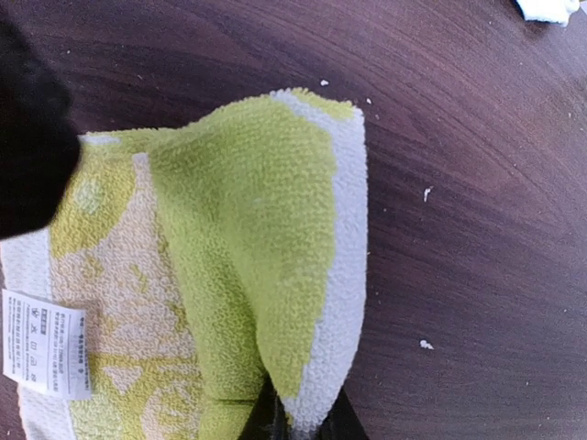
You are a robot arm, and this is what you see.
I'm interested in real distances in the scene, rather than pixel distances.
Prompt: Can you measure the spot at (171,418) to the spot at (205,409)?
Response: About 0.5 inches.

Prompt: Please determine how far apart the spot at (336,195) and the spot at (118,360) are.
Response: About 3.3 inches.

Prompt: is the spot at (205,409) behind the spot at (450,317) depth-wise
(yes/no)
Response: No.

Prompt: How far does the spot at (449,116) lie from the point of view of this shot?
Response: About 5.6 inches.

